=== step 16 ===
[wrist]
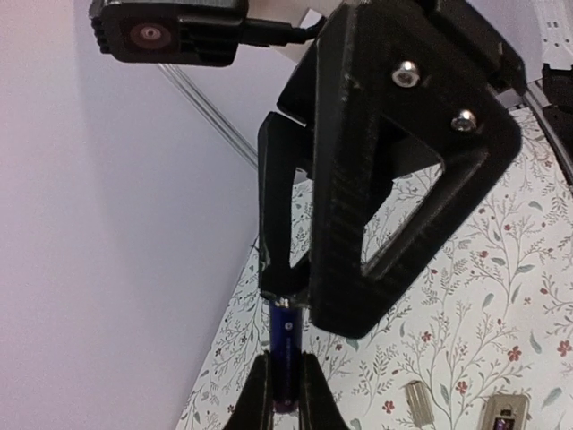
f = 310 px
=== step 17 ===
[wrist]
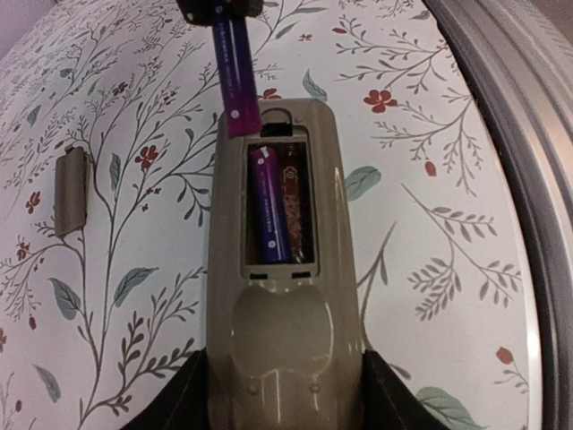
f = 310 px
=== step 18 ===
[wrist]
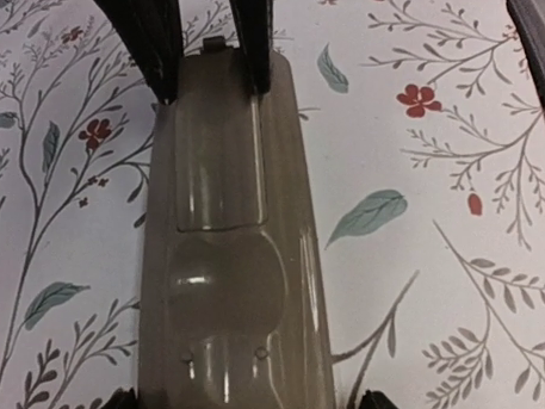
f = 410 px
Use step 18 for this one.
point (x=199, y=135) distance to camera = 0.110 meters.
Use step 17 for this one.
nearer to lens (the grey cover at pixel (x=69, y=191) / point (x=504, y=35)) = The grey cover at pixel (x=69, y=191).
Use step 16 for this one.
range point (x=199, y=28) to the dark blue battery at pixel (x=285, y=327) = 0.100 meters.
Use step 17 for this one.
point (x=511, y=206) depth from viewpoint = 0.128 meters.
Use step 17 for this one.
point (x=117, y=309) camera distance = 0.118 meters.
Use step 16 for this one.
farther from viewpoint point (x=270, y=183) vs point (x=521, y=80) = Point (x=270, y=183).
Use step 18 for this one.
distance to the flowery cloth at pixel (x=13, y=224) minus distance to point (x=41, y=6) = -0.089 meters.
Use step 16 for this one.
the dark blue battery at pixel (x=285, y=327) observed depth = 0.085 meters.
